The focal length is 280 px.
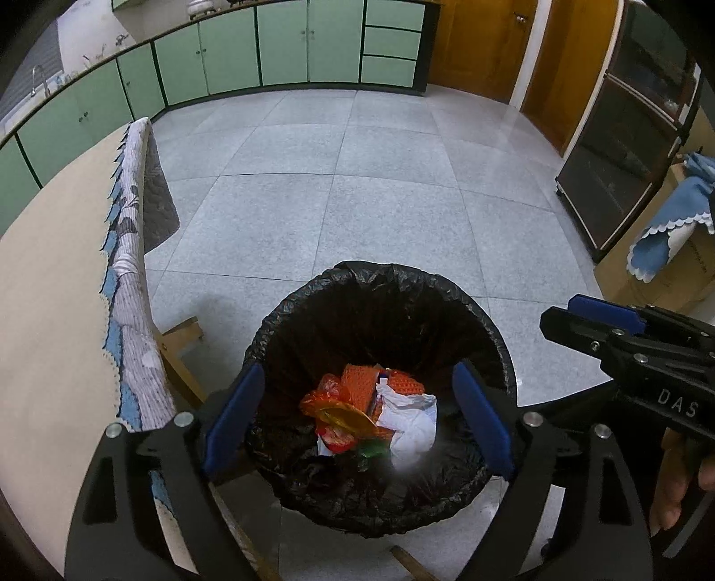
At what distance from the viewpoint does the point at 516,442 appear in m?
0.062

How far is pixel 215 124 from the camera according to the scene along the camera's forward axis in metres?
1.290

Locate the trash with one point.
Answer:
[371,416]

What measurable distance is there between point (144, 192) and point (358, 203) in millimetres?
673

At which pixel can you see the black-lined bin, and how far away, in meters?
[380, 393], 0.433 meters

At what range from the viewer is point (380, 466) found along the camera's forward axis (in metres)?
0.361

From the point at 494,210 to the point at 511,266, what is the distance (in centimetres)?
27.6

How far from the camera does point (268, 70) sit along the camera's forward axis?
4.679ft

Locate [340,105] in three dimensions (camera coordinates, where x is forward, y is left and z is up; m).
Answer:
(1.402, 0.111, 1.156)

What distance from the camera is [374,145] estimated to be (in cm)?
112.2

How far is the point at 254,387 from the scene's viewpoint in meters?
0.102

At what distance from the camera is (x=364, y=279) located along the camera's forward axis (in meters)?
0.360

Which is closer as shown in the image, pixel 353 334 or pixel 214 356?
pixel 353 334

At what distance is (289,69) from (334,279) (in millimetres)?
1975

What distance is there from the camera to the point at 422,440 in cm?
37.4

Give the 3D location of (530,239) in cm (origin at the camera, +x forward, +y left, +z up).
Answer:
(87.5, -64.7, 20.3)

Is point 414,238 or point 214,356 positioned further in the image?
point 414,238

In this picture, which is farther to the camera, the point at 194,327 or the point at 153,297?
the point at 153,297

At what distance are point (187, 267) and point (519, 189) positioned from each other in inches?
54.03
